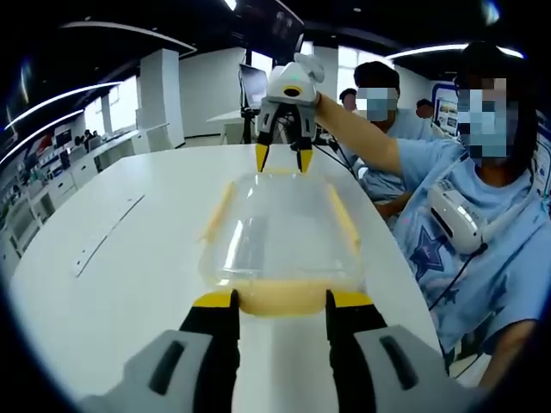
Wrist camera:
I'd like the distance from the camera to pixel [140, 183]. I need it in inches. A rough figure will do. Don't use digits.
Eighteen inches
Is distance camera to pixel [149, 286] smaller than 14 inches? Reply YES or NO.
YES
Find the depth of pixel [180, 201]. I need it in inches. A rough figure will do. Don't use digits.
Fourteen inches
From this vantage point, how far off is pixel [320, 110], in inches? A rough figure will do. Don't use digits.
Fourteen inches
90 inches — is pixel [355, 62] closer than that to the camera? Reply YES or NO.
NO
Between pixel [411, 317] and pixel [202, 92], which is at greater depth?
Pixel [202, 92]
